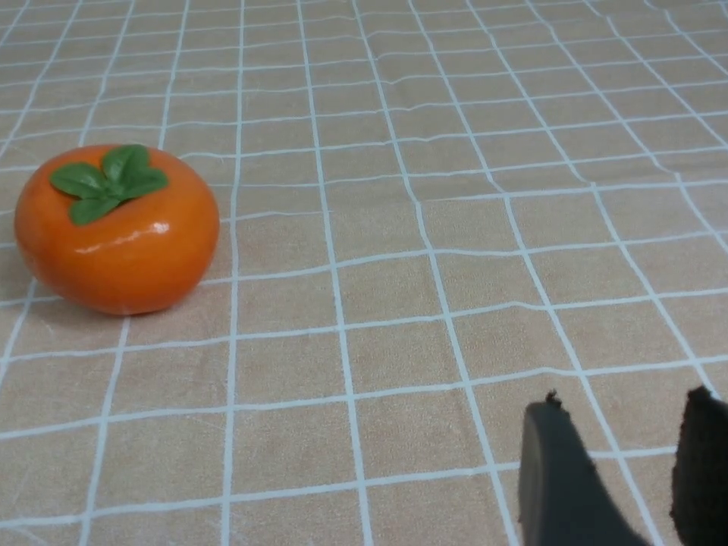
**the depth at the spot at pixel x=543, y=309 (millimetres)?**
310 mm

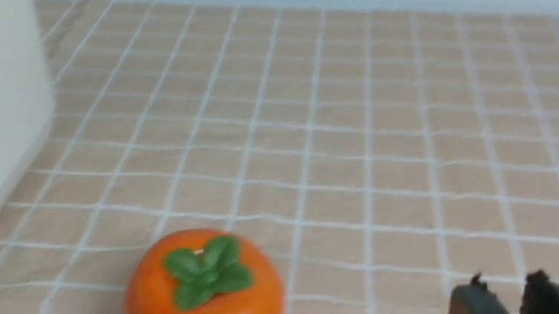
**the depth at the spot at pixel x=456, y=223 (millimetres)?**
478 mm

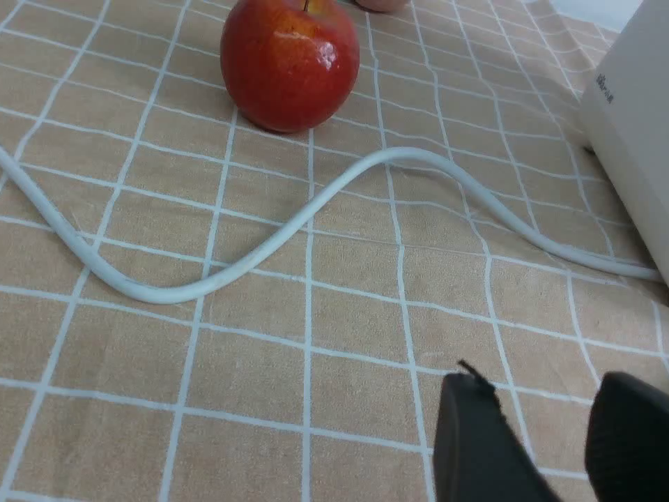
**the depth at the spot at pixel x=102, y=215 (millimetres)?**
267 mm

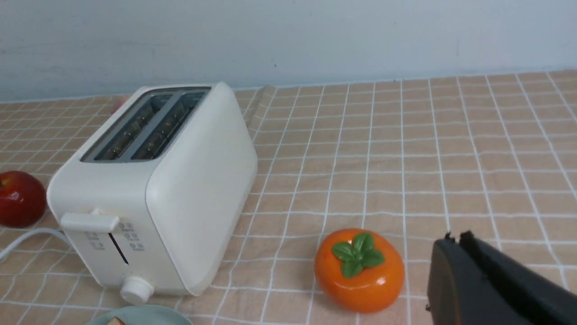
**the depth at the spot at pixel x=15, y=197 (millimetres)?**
579 mm

